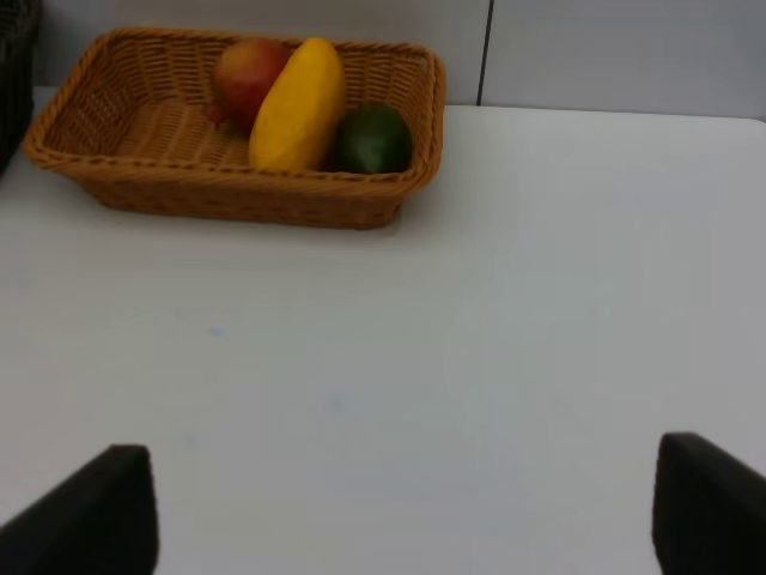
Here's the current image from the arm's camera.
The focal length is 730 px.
How much lateral travel brings the tool tip in line with the tan basket near (144, 180)? No need to be exact.

0.16 m to the left

How much does the wrist need to advance for the fingertips to be even with the tan basket near (144, 180)? No need to be exact.

roughly 0.40 m

